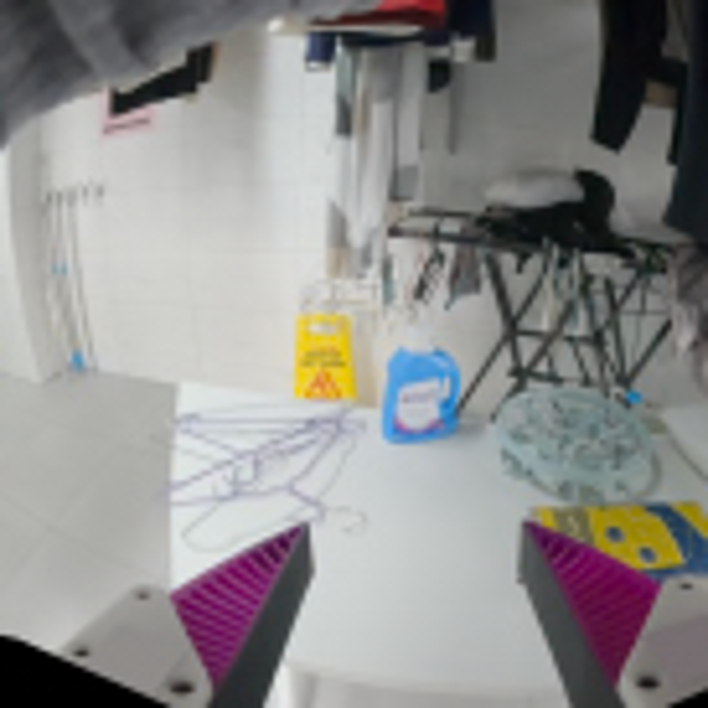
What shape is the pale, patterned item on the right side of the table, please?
It is roughly round.
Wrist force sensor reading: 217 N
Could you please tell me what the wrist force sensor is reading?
The wrist force sensor is reading 217 N.
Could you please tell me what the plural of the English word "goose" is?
Geese.
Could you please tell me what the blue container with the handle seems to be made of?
It looks like plastic.
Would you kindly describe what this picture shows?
A gripper with two magenta ribbed fingers faces a white table holding hangers, a blue jug, a round patterned item and a yellow and blue packet, with a yellow sign, laundry and a dark folding rack behind it.
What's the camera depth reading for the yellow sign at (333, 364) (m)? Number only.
1.89
